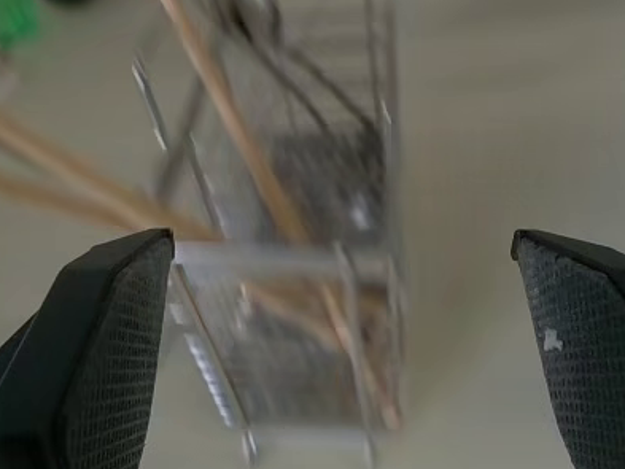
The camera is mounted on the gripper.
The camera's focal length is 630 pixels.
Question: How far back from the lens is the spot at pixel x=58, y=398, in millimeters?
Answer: approx. 60 mm

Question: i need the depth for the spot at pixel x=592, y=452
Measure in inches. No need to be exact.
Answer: approx. 3 in

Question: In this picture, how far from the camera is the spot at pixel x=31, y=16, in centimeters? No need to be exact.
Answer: approx. 57 cm

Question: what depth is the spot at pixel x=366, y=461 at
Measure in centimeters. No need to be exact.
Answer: approx. 28 cm

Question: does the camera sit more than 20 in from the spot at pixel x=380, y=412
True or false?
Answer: false

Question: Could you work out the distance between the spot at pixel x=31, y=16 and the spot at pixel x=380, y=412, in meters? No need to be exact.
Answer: approx. 0.50 m

